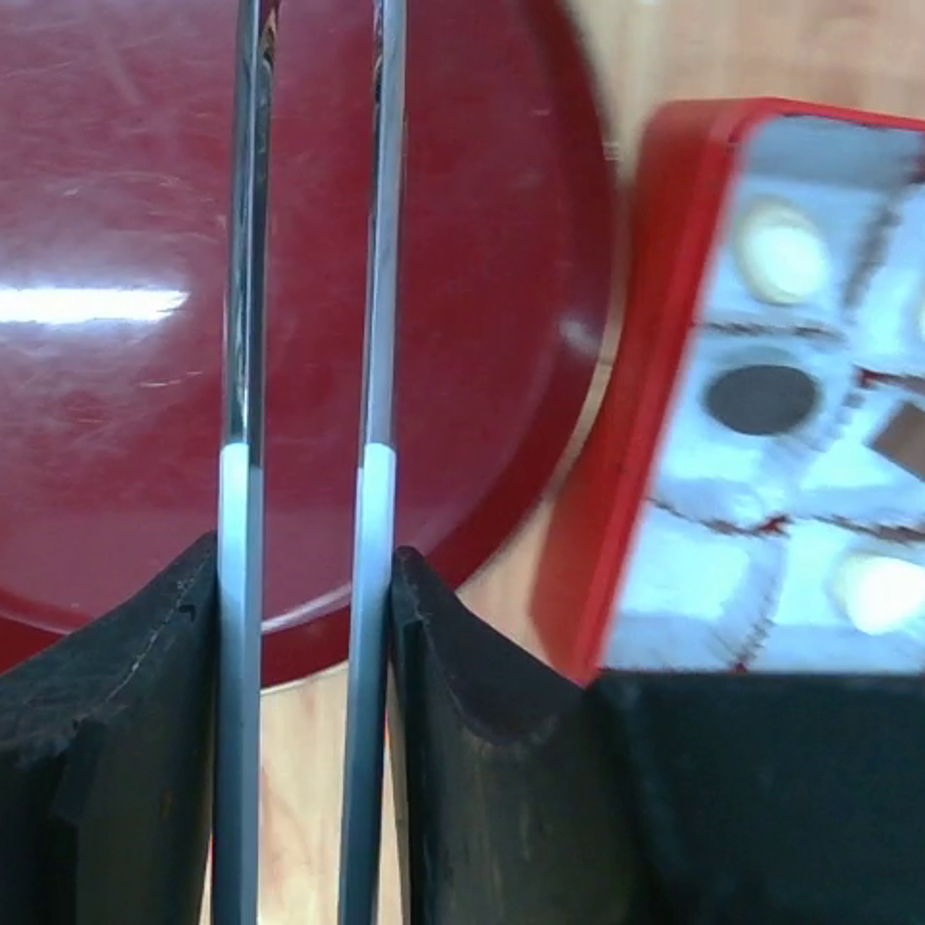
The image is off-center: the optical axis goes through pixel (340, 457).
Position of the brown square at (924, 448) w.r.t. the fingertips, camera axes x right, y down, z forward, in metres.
(0.214, -0.021, 0.142)
